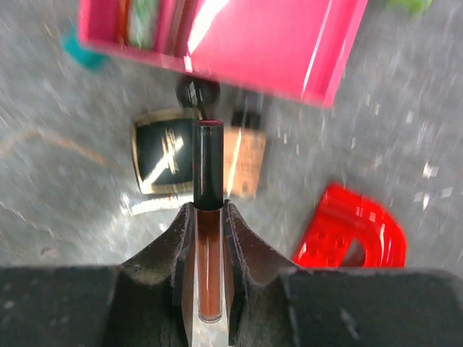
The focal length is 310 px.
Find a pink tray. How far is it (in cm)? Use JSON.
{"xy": [269, 46], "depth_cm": 21.2}
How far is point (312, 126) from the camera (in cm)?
26.2
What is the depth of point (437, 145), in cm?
25.1
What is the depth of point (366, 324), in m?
0.030
